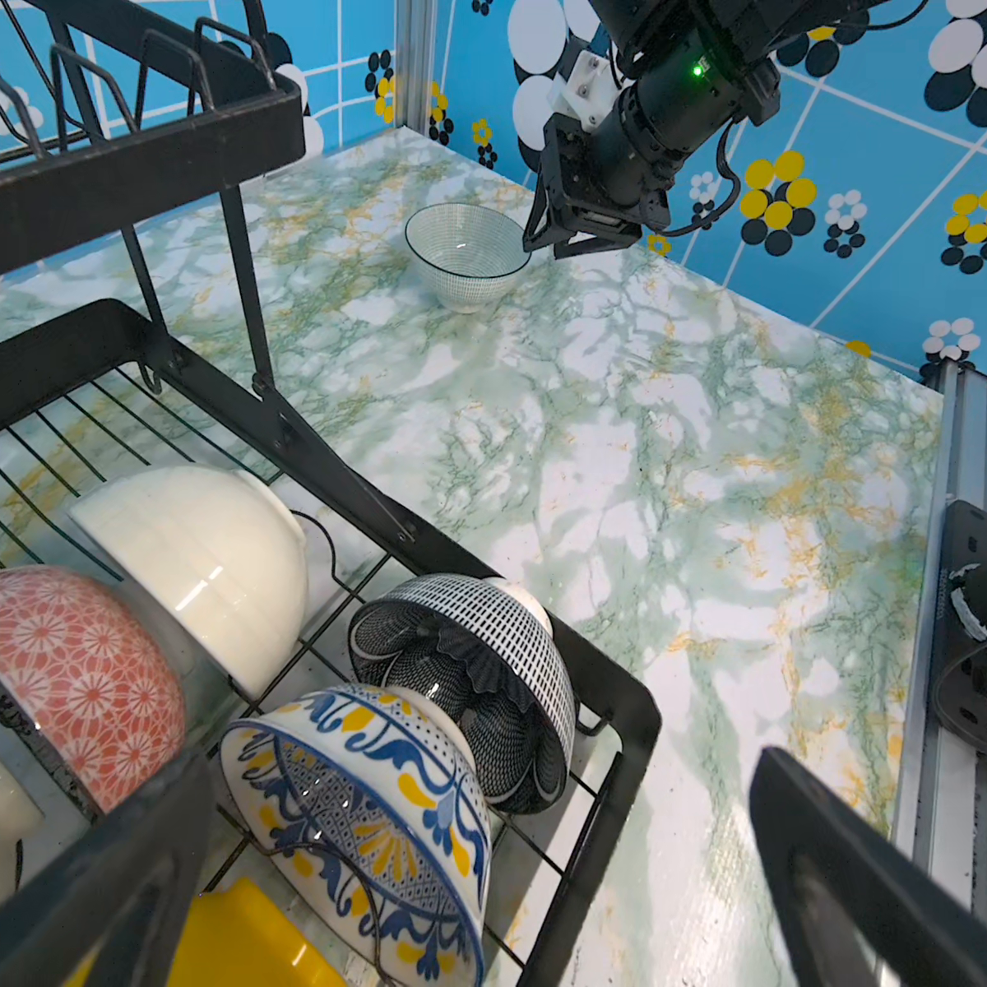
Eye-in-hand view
Question: If only the left half of the picture were kept, would the part of the yellow bowl at pixel (244, 943) be cropped out?
A. no B. yes
Answer: A

Question: If the yellow bowl at pixel (244, 943) were pushed sideways toward the image's middle, would it go left or right?
A. left B. right
Answer: B

